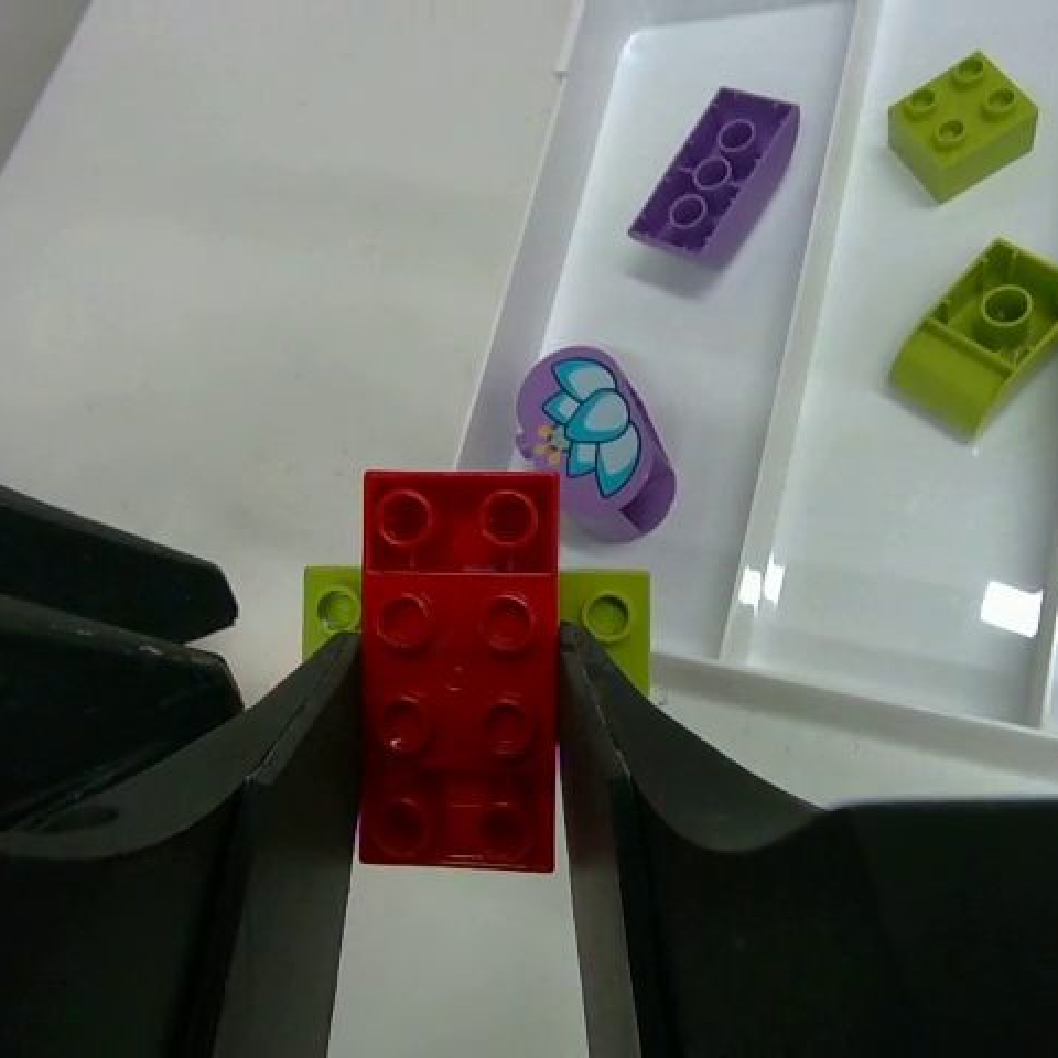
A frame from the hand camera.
Suppose the purple brick @ (x=717, y=186) is pushed on its left side, camera view. Does it slide toward the lime-green brick @ (x=966, y=122)? Format: JSON
Answer: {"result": "yes"}
Pick the item nearer the photo's right edge: the lime-green brick @ (x=966, y=122) or the purple brick @ (x=717, y=186)? Format: JSON
Answer: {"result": "the lime-green brick"}
Which half, bottom or top, does the white tray @ (x=858, y=567) occupy after the frame is given a three-quarter turn clockwise? Format: JSON
Answer: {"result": "top"}
